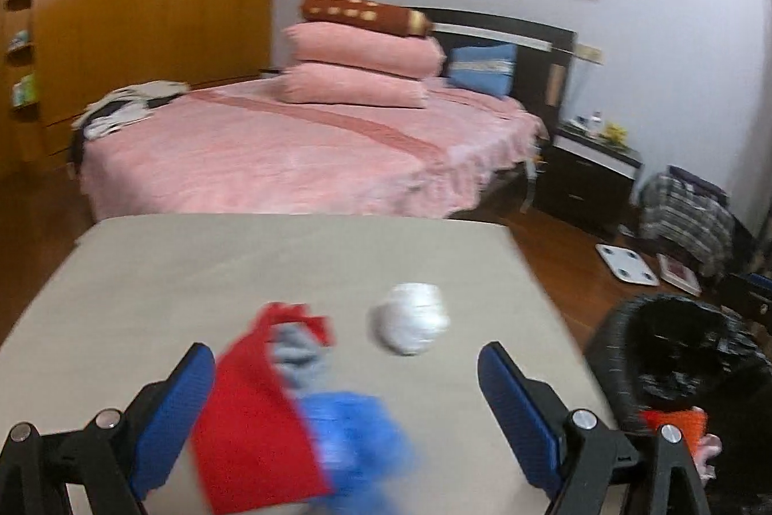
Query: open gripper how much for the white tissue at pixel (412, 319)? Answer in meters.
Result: about 0.060 m
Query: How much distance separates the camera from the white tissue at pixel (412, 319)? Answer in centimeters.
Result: about 26.2 cm
